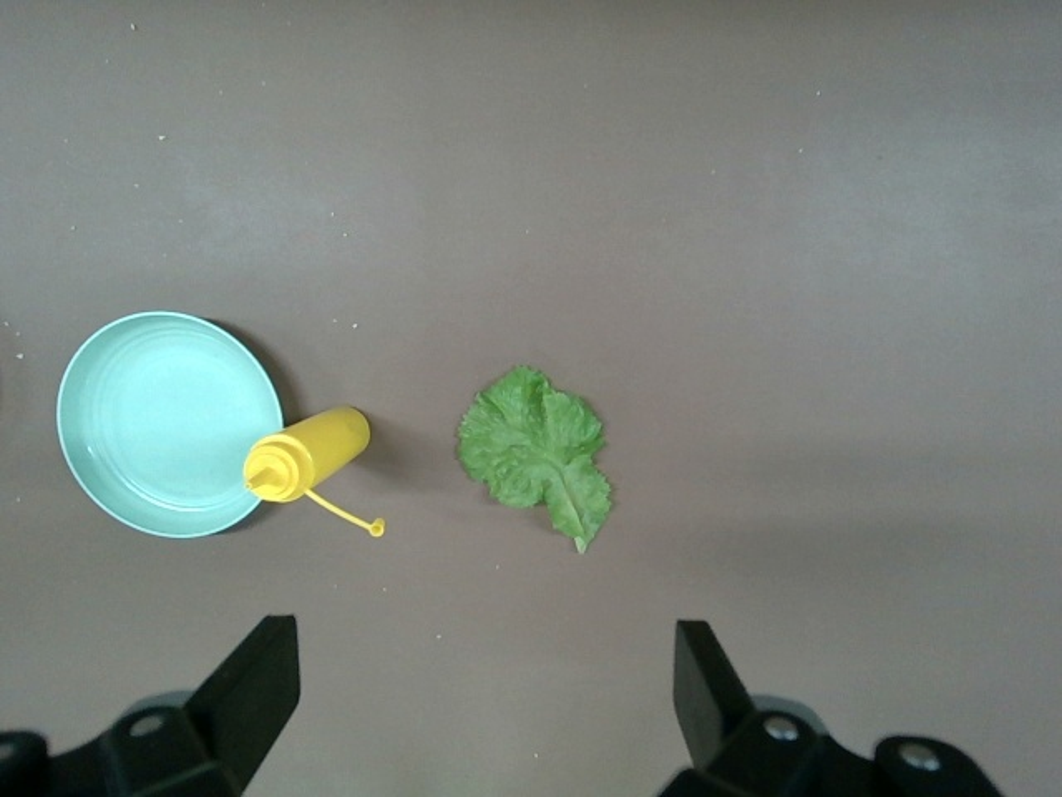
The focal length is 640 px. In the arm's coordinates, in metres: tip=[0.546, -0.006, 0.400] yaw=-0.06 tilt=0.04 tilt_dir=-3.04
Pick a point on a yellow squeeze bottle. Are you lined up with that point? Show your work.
Yellow squeeze bottle: pixel (296, 457)
Spot straight below the gripper: (536, 415)
Error right in the picture ~ -0.153 m
Error up in the picture ~ -0.006 m
Picture right, in the arm's axes = (cos(yaw), sin(yaw)) = (cos(-0.06), sin(-0.06)) = (0.998, -0.060)
Picture up, in the arm's axes = (-sin(yaw), cos(yaw)) = (0.060, 0.998)
Move = error right * picture right + error up * picture up = -0.153 * (0.998, -0.060) + (-0.006) * (0.060, 0.998) = (-0.153, 0.003) m
Goal = tip + move = (0.546, -0.006) + (-0.153, 0.003) = (0.393, -0.003) m
Distance to move = sqrt((-0.153)**2 + 0.003**2) = 0.153 m
Lined up (within 0.02 m)? 0.153 >= 0.02, so no
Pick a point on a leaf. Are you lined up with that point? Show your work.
Leaf: pixel (528, 439)
Spot straight below the gripper: (536, 415)
Error right in the picture ~ -0.007 m
Error up in the picture ~ -0.020 m
Picture right, in the arm's axes = (cos(yaw), sin(yaw)) = (cos(-0.06), sin(-0.06)) = (0.998, -0.060)
Picture up, in the arm's axes = (-sin(yaw), cos(yaw)) = (0.060, 0.998)
Move = error right * picture right + error up * picture up = -0.007 * (0.998, -0.060) + (-0.020) * (0.060, 0.998) = (-0.008, -0.020) m
Goal = tip + move = (0.546, -0.006) + (-0.008, -0.020) = (0.538, -0.026) m
Distance to move = sqrt((-0.008)**2 + (-0.020)**2) = 0.022 m
Lined up (within 0.02 m)? 0.022 >= 0.02, so no
